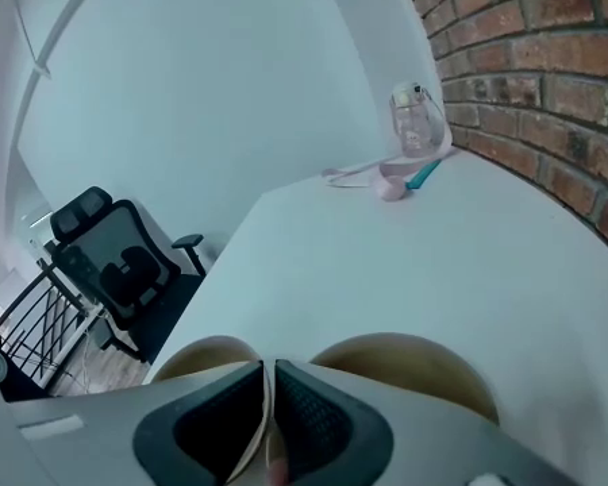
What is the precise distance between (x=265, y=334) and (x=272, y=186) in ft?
2.320

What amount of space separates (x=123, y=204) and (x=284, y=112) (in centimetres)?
96.0

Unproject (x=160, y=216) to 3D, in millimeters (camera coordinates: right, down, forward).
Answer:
(-786, -162, 956)

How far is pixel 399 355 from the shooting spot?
0.110 m

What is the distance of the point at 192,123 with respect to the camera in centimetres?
69.2

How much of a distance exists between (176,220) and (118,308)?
56.8 centimetres

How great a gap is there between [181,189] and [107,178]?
1.808 ft

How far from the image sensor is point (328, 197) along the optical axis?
44.8cm

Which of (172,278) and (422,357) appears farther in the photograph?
(172,278)

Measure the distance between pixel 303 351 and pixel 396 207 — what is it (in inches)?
10.59

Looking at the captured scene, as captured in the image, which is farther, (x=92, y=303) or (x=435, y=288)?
(x=92, y=303)

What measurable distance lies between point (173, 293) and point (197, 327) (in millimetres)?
939

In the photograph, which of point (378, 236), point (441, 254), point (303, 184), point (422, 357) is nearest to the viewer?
point (422, 357)

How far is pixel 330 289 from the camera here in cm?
22.7

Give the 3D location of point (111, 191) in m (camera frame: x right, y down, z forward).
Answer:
(-1.121, -0.343, 0.881)

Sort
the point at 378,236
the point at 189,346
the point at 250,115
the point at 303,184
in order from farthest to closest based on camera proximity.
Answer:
the point at 250,115, the point at 303,184, the point at 378,236, the point at 189,346

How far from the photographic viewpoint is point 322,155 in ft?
2.391

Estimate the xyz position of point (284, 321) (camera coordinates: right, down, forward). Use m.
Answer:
(-0.020, 0.084, 0.206)

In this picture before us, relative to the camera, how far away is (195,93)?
0.627m

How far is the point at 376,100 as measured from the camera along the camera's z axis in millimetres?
520

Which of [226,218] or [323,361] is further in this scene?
[226,218]

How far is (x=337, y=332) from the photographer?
0.587ft

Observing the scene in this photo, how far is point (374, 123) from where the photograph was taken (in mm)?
632
